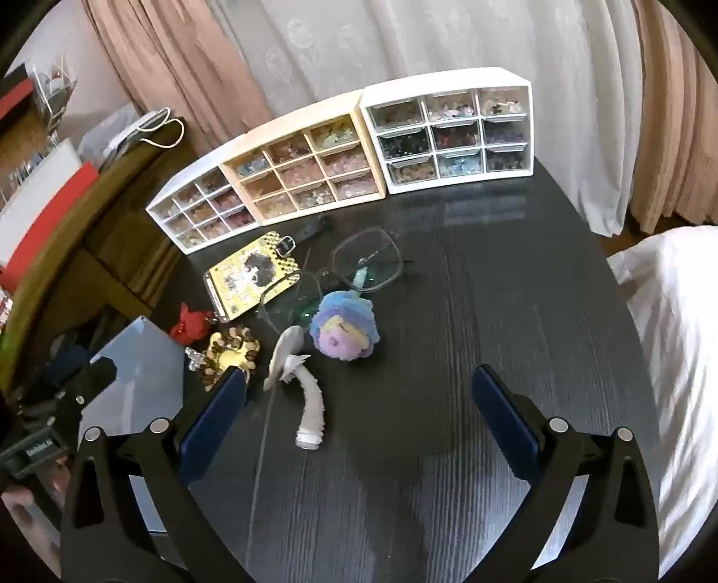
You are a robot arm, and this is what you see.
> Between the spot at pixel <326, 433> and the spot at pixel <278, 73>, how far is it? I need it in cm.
85.2
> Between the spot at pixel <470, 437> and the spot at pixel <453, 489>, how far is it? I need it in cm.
3.4
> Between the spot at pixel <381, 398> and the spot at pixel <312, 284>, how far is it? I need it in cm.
13.1
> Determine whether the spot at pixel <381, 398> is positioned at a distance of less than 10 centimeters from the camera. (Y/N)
N
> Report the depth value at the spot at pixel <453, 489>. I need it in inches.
4.9
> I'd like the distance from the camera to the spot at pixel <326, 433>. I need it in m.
0.170
